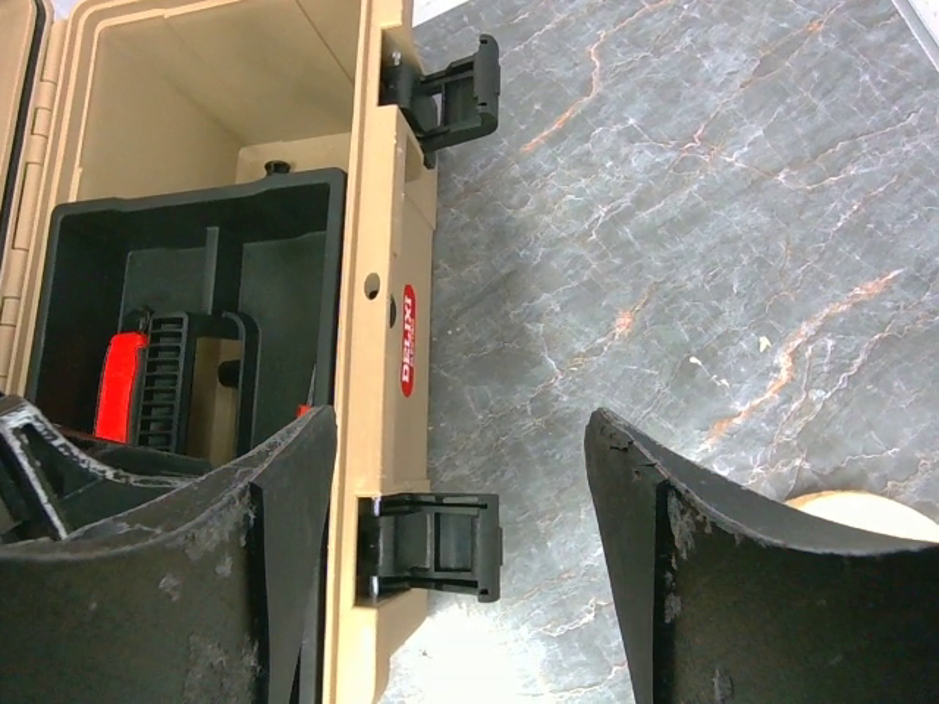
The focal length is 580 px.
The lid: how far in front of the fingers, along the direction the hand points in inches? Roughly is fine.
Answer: 13
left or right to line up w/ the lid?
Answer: left
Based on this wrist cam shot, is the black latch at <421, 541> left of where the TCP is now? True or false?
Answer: True
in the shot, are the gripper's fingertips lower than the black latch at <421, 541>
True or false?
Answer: False
